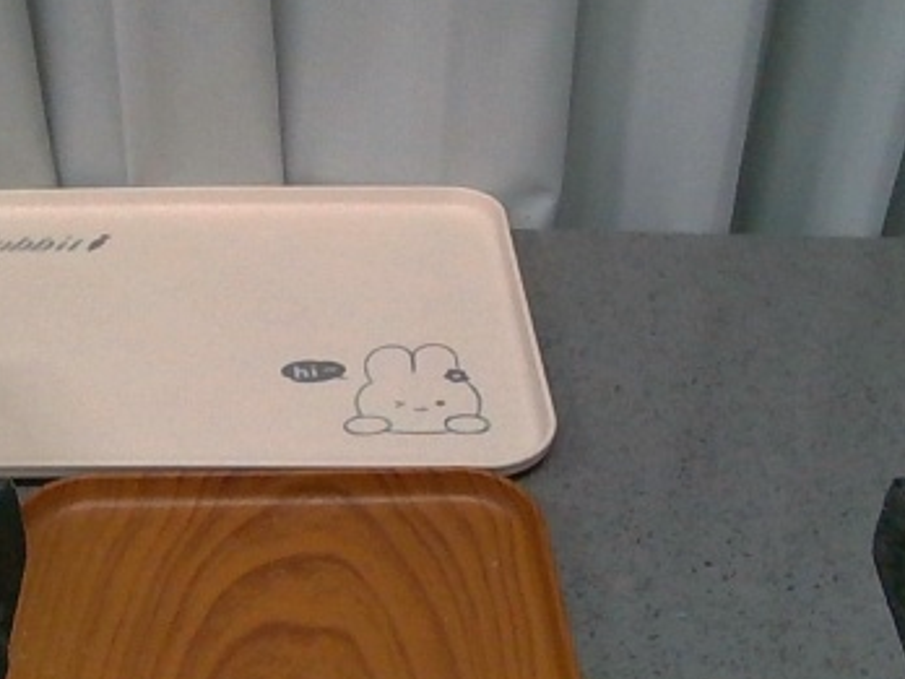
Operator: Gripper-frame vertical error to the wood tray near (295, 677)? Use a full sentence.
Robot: In the gripper's frame, the vertical correction needed to align with the wood tray near (295, 677) is 23.9 cm down.
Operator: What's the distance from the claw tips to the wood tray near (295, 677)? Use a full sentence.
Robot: The wood tray near (295, 677) lies roughly 29.5 cm from the fingertips.
